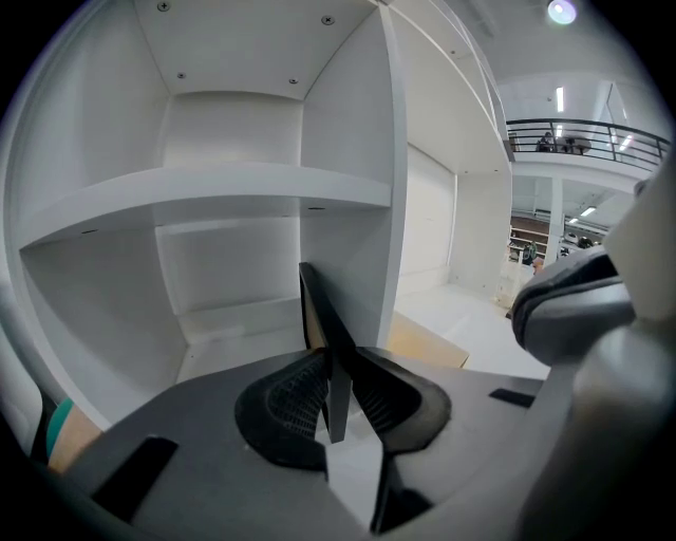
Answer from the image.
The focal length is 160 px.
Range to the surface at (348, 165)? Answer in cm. 13 centimeters
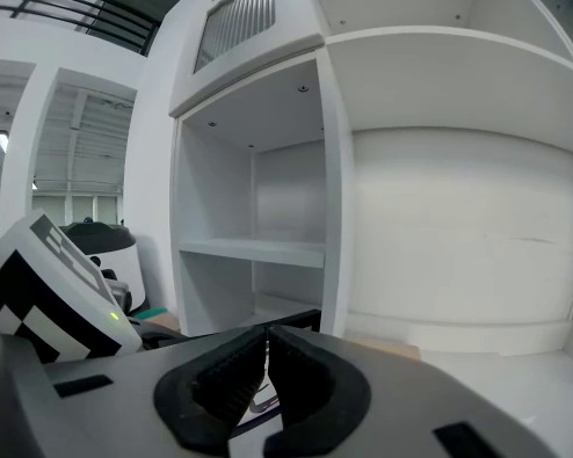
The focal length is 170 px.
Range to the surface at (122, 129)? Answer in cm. 171 centimeters
